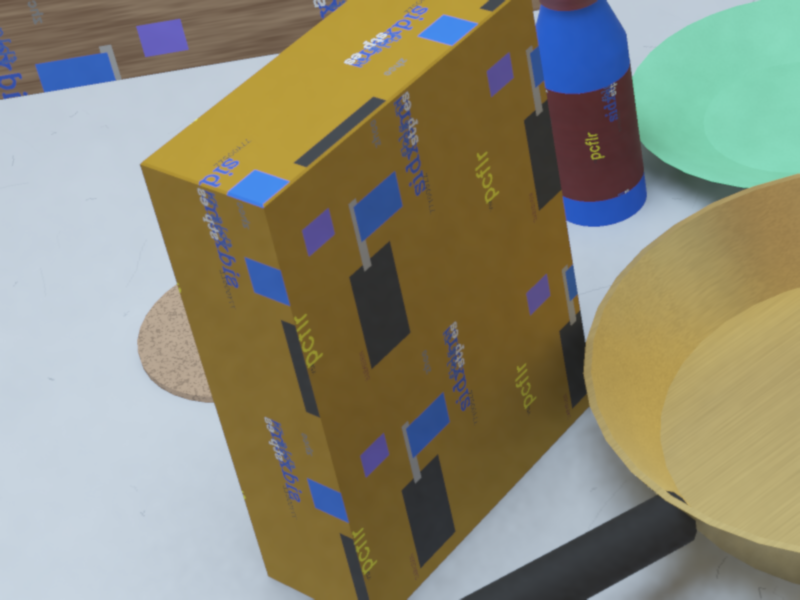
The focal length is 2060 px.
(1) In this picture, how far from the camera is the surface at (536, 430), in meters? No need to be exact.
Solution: 0.85
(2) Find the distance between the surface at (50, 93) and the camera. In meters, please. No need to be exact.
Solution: 1.17
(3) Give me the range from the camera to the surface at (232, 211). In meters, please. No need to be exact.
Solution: 0.69
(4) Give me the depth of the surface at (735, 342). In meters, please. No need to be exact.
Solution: 0.89
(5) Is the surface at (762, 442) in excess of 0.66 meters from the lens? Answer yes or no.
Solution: Yes.
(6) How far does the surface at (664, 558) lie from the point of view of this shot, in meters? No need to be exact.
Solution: 0.81
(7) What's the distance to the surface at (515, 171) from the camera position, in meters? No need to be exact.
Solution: 0.79
